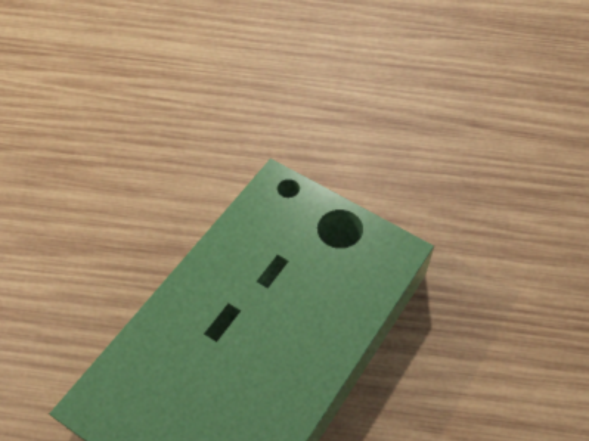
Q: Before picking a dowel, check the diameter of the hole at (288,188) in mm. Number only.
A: 15
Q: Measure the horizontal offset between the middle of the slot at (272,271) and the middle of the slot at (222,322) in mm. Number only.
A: 45
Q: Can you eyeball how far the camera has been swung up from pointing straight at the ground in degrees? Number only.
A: 33
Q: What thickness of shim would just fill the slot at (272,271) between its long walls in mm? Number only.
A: 9
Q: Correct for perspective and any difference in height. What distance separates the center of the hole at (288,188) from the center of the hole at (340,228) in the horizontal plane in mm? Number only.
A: 46
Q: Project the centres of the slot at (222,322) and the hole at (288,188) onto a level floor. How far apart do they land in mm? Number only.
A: 104
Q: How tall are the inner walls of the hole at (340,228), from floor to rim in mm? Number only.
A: 30
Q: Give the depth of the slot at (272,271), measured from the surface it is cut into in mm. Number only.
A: 11
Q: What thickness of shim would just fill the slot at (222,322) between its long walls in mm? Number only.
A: 10
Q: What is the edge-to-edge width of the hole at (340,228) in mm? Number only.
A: 30
